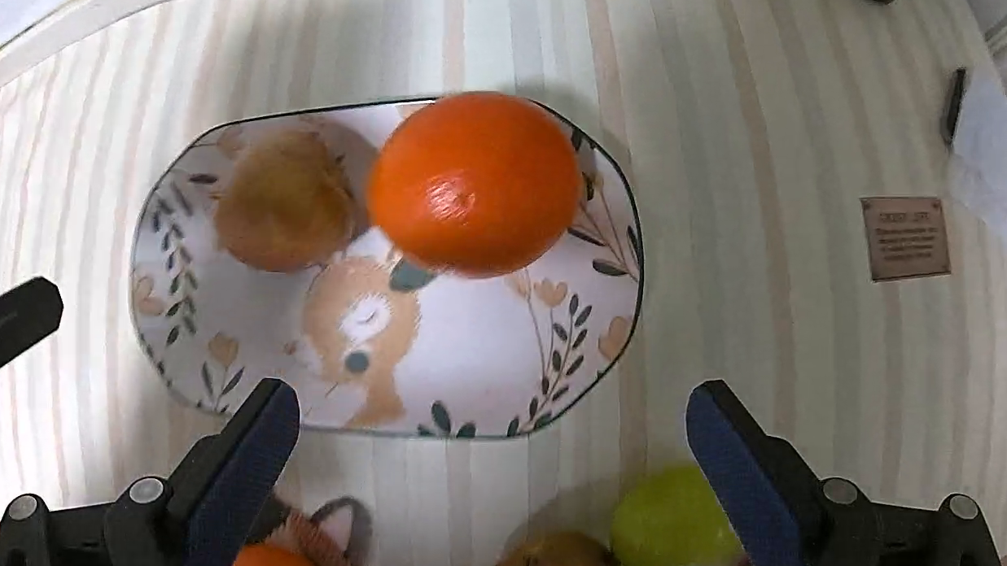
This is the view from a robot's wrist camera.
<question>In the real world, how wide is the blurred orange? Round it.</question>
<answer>8 centimetres</answer>
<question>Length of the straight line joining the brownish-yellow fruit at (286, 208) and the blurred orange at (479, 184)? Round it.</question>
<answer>8 centimetres</answer>
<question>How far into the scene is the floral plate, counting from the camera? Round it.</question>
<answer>22 centimetres</answer>
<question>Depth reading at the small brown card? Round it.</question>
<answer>22 centimetres</answer>
